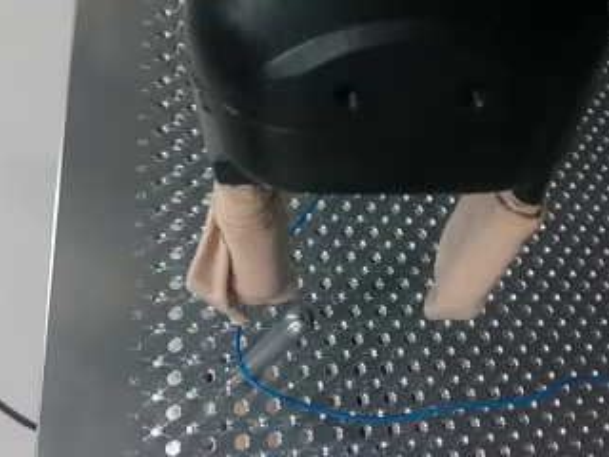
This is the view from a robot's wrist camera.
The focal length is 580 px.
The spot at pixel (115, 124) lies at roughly 0.407m from the camera.
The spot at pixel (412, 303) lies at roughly 0.414m from the camera.
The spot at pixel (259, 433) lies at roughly 0.356m from the camera.
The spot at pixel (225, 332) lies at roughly 0.373m from the camera.
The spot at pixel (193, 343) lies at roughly 0.365m from the camera.
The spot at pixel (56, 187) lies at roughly 0.381m from the camera.
